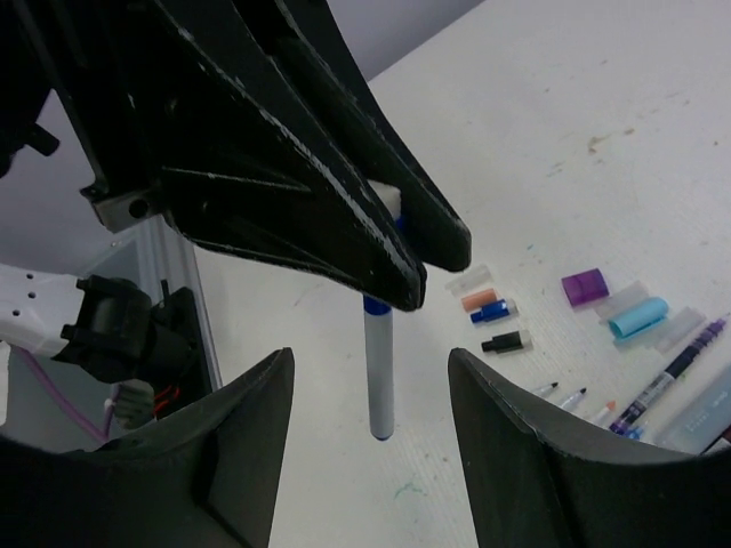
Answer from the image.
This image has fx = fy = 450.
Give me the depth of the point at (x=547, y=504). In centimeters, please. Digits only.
6.5
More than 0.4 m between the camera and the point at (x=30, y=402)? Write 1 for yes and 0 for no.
1
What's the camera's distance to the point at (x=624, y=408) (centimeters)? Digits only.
32.9
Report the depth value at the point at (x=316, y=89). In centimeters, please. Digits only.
11.0
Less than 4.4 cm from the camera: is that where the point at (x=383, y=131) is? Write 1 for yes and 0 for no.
0
